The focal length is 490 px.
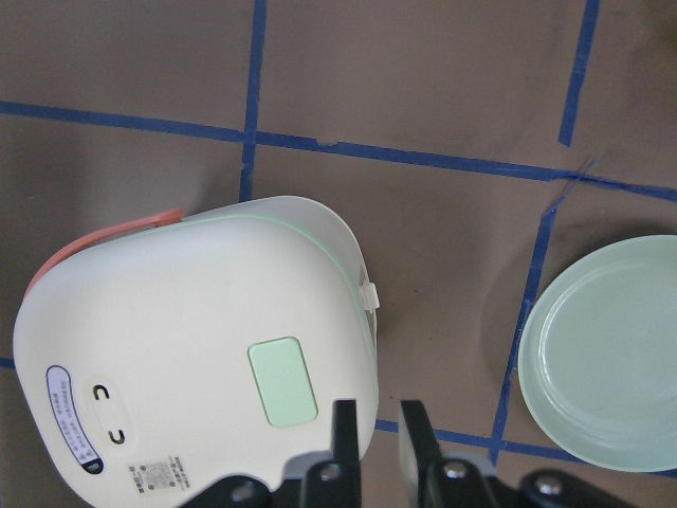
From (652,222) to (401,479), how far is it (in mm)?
308

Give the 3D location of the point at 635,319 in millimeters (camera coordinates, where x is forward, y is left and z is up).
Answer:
(389, -231, -55)

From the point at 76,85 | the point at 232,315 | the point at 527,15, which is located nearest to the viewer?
the point at 232,315

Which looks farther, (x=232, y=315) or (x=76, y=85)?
(x=76, y=85)

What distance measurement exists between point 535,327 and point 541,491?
302 mm

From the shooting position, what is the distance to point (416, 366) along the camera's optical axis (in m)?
0.425

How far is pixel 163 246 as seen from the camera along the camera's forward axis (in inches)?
9.50

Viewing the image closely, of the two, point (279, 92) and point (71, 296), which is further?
point (279, 92)

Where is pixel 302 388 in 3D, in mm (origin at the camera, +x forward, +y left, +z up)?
(236, 21, -67)

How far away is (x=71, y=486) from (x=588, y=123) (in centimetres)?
41.2

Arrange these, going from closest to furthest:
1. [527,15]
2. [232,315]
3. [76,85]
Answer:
[232,315] < [527,15] < [76,85]

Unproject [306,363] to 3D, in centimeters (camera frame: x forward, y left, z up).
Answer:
(23.5, 1.9, -5.4)

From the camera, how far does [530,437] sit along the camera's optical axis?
0.430 metres

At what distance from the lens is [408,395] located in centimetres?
43.2

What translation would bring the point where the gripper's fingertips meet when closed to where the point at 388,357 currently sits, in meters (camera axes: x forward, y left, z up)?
(0.267, -0.027, -0.033)

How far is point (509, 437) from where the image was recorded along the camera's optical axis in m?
0.432

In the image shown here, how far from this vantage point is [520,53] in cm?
36.1

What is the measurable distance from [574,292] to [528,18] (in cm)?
20.9

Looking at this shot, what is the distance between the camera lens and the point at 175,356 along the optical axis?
0.777 ft

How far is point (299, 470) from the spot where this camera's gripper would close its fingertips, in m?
0.100

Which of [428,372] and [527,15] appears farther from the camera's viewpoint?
[428,372]

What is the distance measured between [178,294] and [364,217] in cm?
19.9

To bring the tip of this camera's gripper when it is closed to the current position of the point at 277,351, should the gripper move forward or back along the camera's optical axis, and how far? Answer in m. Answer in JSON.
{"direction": "forward", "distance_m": 0.073}

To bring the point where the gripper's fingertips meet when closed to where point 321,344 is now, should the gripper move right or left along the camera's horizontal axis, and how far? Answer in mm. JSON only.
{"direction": "left", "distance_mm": 22}

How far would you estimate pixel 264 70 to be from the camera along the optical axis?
382mm

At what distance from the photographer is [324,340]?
235mm

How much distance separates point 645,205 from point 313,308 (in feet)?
0.962
